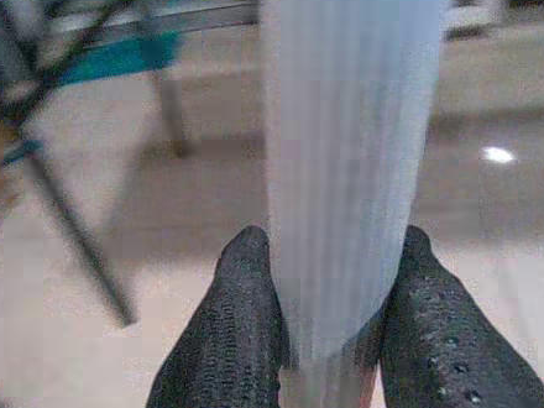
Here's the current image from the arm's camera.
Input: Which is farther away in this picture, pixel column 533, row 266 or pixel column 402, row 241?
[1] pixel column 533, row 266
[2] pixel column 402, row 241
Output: [1] pixel column 533, row 266
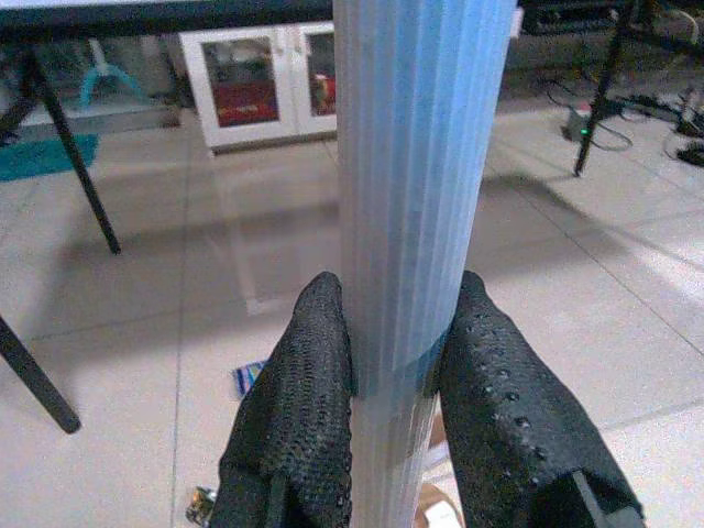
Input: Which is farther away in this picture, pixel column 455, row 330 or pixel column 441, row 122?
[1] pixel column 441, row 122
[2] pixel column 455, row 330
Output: [2] pixel column 455, row 330
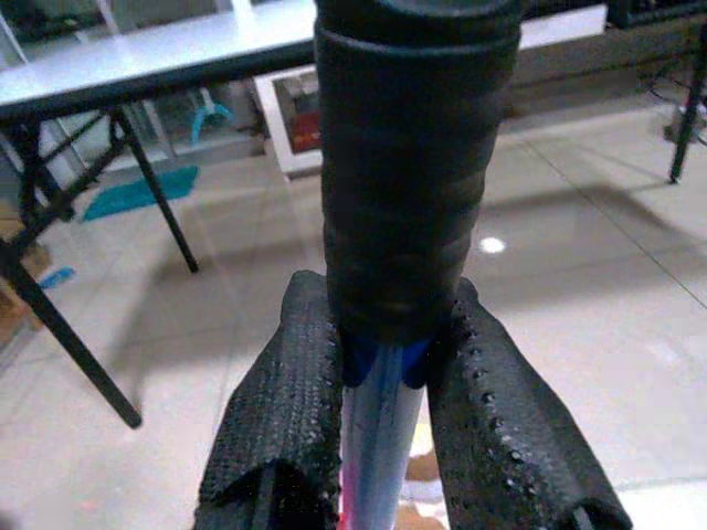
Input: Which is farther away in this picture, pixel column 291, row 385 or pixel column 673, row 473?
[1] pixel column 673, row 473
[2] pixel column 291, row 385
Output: [1] pixel column 673, row 473
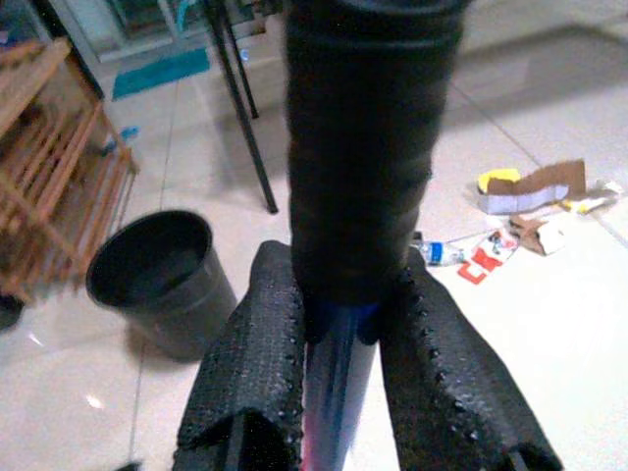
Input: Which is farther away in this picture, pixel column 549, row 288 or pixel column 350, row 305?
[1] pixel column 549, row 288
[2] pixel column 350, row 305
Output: [1] pixel column 549, row 288
